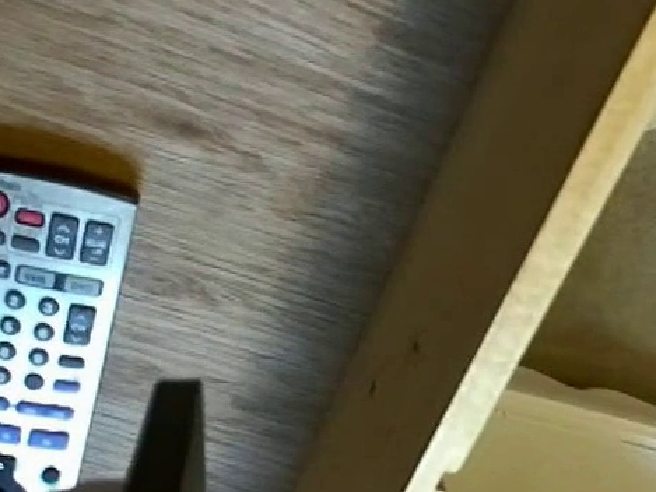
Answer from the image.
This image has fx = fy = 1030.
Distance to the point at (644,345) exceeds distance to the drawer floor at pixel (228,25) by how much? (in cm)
76.1
